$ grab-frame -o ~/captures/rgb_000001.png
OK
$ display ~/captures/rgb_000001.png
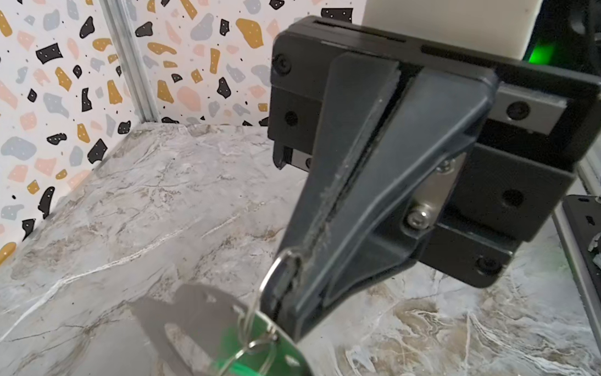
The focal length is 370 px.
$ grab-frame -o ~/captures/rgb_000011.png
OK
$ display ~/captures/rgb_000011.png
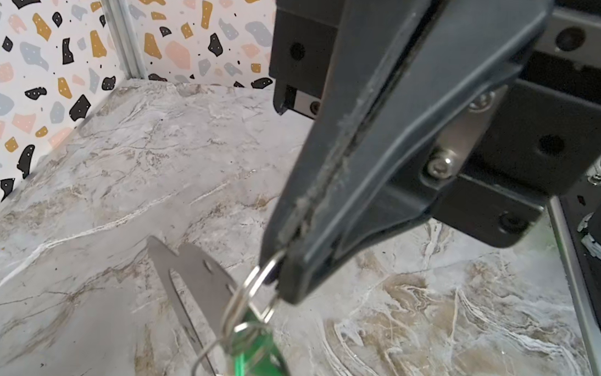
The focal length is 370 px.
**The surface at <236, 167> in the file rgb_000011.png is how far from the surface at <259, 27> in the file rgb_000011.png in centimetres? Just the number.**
29

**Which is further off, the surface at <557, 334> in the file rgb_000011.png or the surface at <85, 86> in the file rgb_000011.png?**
surface at <85, 86> in the file rgb_000011.png

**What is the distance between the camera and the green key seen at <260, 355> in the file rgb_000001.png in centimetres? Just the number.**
9

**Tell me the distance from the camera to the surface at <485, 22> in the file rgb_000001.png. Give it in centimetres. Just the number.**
13

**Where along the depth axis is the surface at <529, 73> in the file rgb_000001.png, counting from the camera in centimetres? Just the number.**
13

